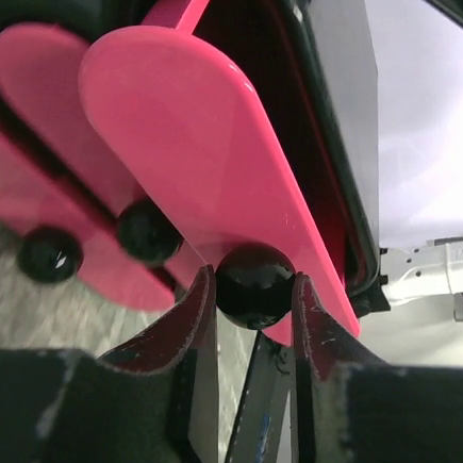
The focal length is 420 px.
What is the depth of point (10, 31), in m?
0.132
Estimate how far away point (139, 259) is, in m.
0.177
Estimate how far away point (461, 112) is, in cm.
67.8
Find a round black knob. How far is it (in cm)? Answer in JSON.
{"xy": [50, 253], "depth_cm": 19.7}
